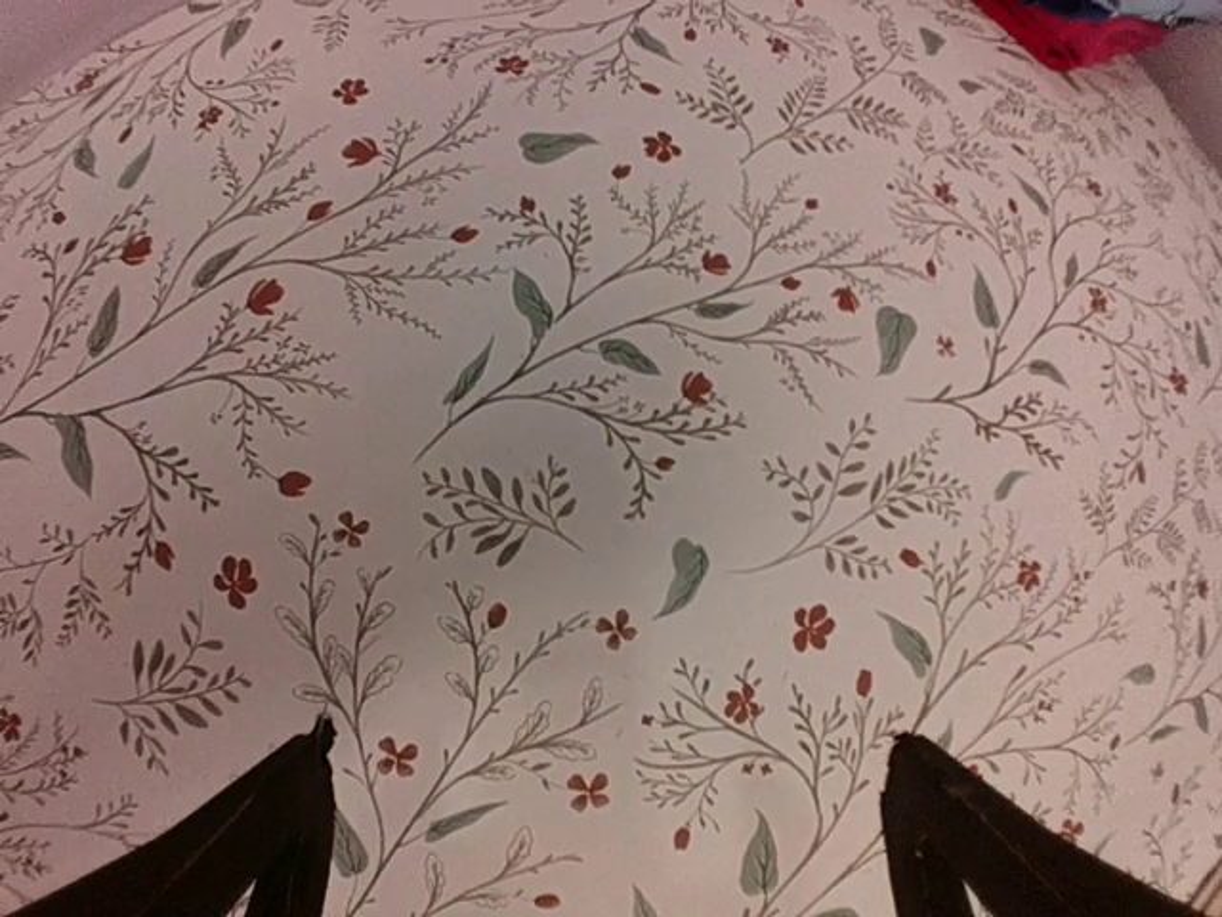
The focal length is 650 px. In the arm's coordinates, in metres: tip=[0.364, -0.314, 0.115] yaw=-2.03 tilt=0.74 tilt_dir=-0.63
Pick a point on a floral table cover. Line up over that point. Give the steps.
Floral table cover: pixel (642, 405)
Spot straight below the gripper: (558, 705)
Gap right in the image ≈ 0.028 m
Gap up in the image ≈ 0.101 m
Image right, in the arm's axes = (cos(yaw), sin(yaw)) = (cos(-2.03), sin(-2.03)) = (-0.443, -0.896)
Image up, in the arm's axes = (-sin(yaw), cos(yaw)) = (0.896, -0.443)
Move = gap right × image right + gap up × image up = 0.028 × (-0.443, -0.896) + 0.101 × (0.896, -0.443) = (0.078, -0.070) m
New position = tip + move = (0.364, -0.314) + (0.078, -0.070) = (0.442, -0.384) m
Distance to move = √(0.078² + (-0.070)²) = 0.105 m
Lined up to begin with (within 0.02 m)? 0.105 ≥ 0.02, so no
